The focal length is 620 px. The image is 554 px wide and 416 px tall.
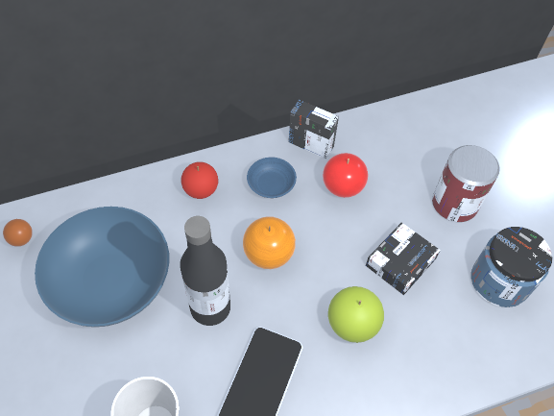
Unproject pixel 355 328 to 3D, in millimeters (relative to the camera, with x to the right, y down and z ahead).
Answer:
(105, 161, 841)

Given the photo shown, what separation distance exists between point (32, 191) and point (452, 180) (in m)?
1.065

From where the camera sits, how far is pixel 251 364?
0.862 meters

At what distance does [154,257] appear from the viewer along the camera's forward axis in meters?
0.935

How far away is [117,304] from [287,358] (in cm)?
26.1

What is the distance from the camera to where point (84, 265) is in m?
0.939

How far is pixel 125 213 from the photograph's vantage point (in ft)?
3.105

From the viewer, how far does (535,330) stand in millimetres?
909

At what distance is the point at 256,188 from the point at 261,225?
0.407 ft

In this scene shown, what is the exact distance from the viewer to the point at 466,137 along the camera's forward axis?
1.094m

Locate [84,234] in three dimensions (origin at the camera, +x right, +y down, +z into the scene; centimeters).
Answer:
(-29.7, 4.2, 94.9)

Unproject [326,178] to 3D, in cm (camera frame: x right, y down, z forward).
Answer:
(7.8, -4.7, 98.8)

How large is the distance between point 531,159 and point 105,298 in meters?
0.732

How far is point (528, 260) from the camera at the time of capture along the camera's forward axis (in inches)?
33.86

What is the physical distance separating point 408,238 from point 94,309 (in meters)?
0.477

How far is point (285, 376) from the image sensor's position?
2.804ft

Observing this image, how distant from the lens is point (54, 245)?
92.1 cm
